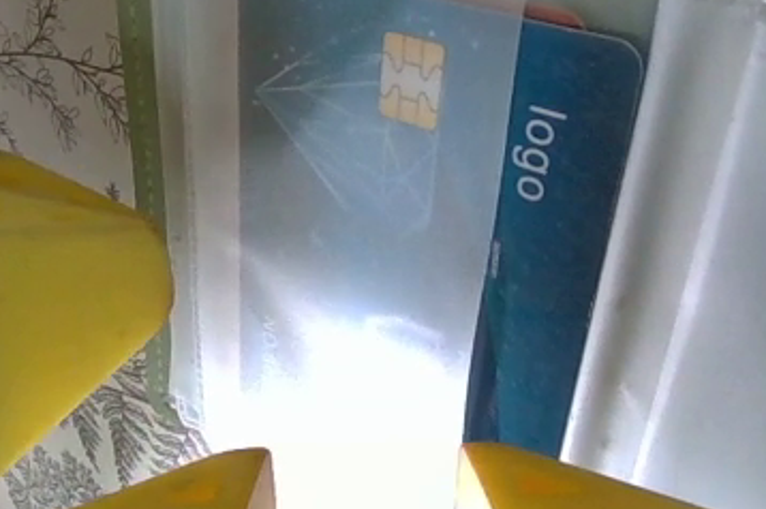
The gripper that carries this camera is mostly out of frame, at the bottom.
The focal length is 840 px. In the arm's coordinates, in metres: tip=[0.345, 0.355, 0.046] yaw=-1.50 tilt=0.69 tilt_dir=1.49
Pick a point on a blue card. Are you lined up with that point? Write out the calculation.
Blue card: at (544, 214)
Spot straight below the gripper: (496, 372)
Offset right in the image ≈ 0.006 m
Offset up in the image ≈ 0.025 m
Image right, in the arm's axes = (cos(yaw), sin(yaw)) = (cos(-1.50), sin(-1.50)) = (0.071, -0.997)
Image up, in the arm's axes = (-sin(yaw), cos(yaw)) = (0.997, 0.071)
Move = offset right × image right + offset up × image up = 0.006 × (0.071, -0.997) + 0.025 × (0.997, 0.071) = (0.025, -0.004) m
Target = tip + move = (0.345, 0.355) + (0.025, -0.004) = (0.370, 0.351) m
Length of the move = √(0.025² + (-0.004)²) = 0.025 m
Lined up (within 0.02 m)? 0.025 ≥ 0.02, so no
